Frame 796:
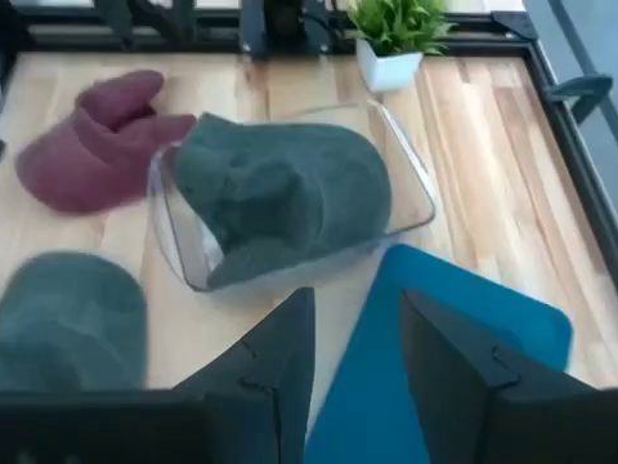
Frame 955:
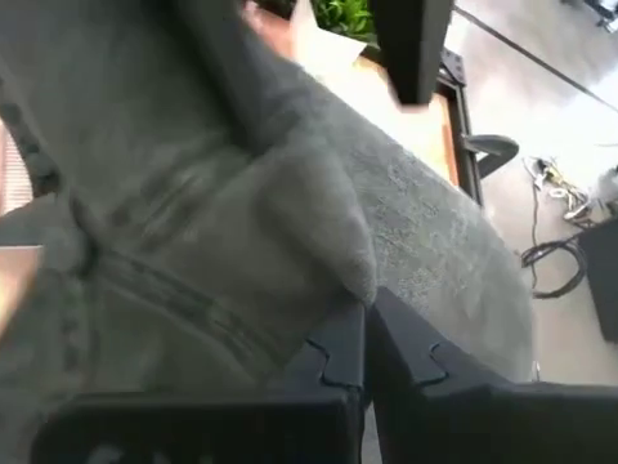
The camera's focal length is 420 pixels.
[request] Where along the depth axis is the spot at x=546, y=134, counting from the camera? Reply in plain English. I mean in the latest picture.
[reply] The distance from the camera to the spot at x=546, y=134 is 2577 mm.
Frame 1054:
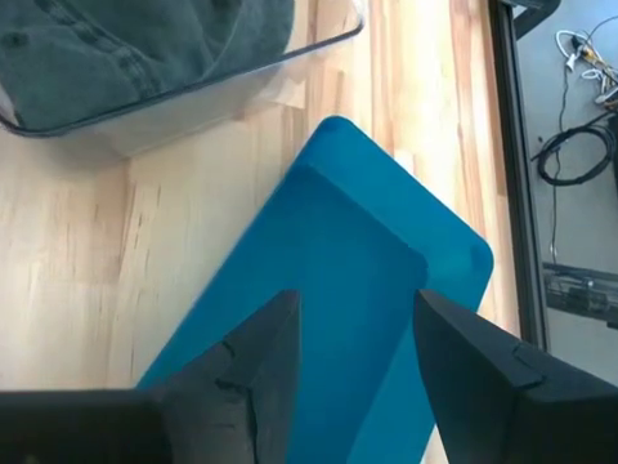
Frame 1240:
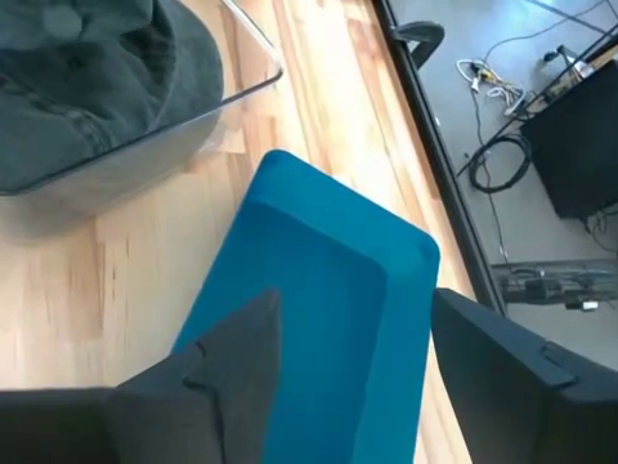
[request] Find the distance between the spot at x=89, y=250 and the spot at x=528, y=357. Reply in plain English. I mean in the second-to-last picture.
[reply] The distance of the spot at x=89, y=250 from the spot at x=528, y=357 is about 281 mm.
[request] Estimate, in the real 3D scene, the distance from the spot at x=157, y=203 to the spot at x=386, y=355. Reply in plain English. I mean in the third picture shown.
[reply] The straight-line distance between the spot at x=157, y=203 and the spot at x=386, y=355 is 224 mm.
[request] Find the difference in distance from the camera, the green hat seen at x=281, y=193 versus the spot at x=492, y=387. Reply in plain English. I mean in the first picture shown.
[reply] The range offset of the green hat seen at x=281, y=193 beyond the spot at x=492, y=387 is 312 mm.
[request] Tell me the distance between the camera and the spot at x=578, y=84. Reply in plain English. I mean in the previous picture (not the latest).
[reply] The spot at x=578, y=84 sits 2120 mm from the camera.
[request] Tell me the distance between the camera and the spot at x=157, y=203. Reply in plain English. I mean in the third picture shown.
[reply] The spot at x=157, y=203 has a depth from the camera of 306 mm.
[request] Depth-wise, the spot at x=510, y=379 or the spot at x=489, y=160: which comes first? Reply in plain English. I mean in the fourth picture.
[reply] Depth-wise, of the spot at x=510, y=379 and the spot at x=489, y=160, the nearer is the spot at x=510, y=379.
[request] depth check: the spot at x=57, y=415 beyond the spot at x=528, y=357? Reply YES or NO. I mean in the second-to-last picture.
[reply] NO
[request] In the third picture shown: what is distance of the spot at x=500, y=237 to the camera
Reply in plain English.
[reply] The spot at x=500, y=237 lies at roughly 447 mm from the camera.
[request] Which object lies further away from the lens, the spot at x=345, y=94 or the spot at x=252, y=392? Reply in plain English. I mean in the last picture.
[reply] Of the spot at x=345, y=94 and the spot at x=252, y=392, the one with the larger depth is the spot at x=345, y=94.
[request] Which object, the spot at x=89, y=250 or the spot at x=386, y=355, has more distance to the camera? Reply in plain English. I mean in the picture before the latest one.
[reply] Out of the spot at x=89, y=250 and the spot at x=386, y=355, the one further from the camera is the spot at x=386, y=355.
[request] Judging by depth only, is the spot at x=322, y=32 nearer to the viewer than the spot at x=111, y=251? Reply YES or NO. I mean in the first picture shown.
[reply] NO
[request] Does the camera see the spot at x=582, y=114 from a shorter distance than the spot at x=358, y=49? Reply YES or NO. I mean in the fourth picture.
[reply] NO
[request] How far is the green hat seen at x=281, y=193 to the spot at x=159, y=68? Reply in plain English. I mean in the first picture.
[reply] The actual distance between the green hat seen at x=281, y=193 and the spot at x=159, y=68 is close to 332 mm.
